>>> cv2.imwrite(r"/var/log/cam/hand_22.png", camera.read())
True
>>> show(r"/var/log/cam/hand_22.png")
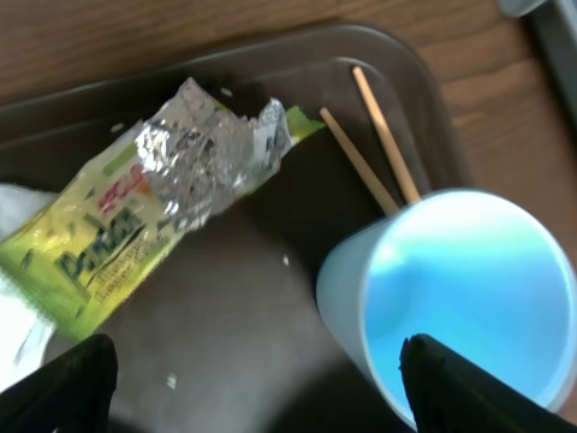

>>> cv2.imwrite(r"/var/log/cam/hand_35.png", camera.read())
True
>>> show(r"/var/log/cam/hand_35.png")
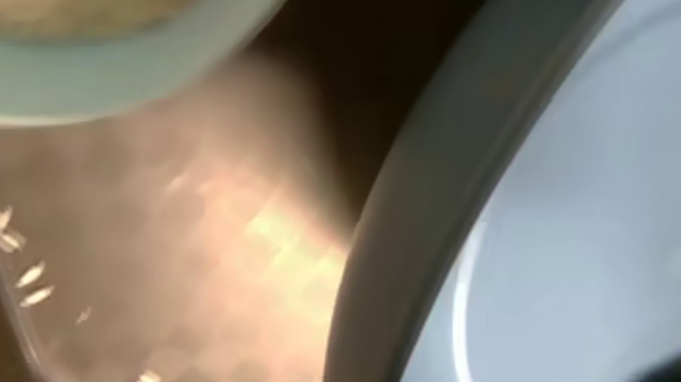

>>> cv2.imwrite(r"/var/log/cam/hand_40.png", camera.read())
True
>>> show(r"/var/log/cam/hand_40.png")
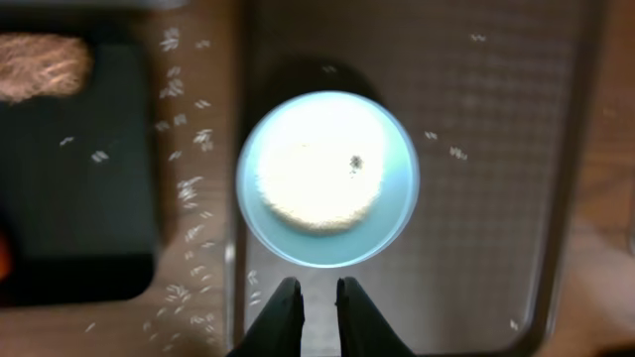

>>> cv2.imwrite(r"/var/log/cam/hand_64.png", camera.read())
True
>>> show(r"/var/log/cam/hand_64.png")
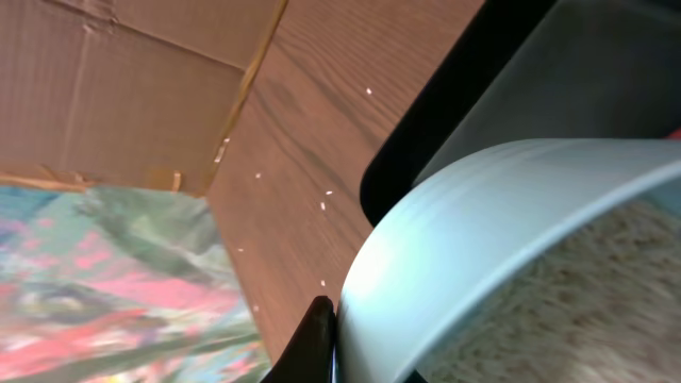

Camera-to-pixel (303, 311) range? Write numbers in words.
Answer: thirteen inches
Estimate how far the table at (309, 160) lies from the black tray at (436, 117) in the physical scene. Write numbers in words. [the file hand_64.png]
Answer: six inches
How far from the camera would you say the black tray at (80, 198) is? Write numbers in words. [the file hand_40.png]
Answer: nine inches
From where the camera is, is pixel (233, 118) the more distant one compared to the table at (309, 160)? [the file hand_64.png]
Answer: yes
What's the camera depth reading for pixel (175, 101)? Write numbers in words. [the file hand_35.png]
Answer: seven inches
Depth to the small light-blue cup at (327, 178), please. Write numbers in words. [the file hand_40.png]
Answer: ten inches
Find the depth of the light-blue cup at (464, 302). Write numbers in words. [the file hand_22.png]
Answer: seven inches
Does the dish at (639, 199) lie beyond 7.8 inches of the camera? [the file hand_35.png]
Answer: no
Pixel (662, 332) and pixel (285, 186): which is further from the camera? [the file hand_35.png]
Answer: pixel (285, 186)
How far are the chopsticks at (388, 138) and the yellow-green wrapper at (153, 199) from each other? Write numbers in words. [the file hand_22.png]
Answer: five inches
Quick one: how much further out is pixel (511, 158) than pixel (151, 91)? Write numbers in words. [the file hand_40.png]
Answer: two inches
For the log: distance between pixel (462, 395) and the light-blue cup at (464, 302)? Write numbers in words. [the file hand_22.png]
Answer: four inches
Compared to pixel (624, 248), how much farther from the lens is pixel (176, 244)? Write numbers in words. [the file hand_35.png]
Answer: two inches
